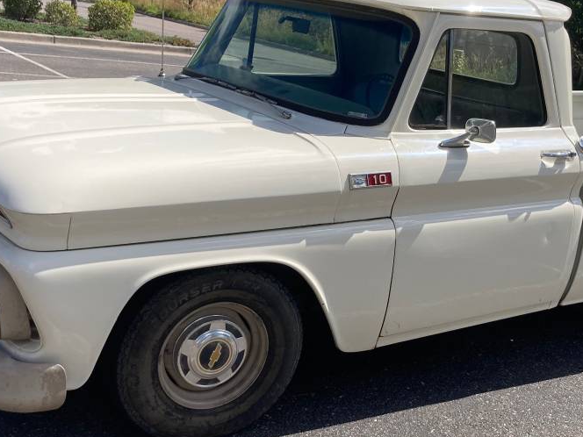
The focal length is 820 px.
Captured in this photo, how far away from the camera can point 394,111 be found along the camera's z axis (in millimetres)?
3610

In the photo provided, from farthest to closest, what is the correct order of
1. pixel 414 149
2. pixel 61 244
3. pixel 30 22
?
pixel 30 22
pixel 414 149
pixel 61 244

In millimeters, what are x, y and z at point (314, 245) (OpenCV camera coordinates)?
(96, 109, 3337)

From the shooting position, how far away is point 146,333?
10.2 ft

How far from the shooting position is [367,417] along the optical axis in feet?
12.5

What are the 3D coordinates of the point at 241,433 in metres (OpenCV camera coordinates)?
(-0.22, 0.93, 3.56)

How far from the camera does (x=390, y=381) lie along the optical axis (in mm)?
4188

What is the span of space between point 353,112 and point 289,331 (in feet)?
3.37

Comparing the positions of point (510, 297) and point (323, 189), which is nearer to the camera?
point (323, 189)

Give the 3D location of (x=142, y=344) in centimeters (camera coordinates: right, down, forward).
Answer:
(-55, 47, 313)

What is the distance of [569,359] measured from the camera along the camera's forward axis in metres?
4.68

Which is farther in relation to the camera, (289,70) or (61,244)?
(289,70)

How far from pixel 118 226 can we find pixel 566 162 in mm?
2249

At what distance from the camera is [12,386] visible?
9.43 feet

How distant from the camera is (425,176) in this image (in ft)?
11.7

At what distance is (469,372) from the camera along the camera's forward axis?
4372 millimetres

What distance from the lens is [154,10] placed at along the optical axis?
2933 centimetres

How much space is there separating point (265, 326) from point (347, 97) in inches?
44.7

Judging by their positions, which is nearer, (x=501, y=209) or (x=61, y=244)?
(x=61, y=244)

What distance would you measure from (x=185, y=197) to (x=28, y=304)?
0.64 meters

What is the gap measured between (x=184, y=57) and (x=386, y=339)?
16.6 metres

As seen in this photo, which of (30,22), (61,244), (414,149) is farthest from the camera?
(30,22)

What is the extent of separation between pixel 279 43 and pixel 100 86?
3.04ft
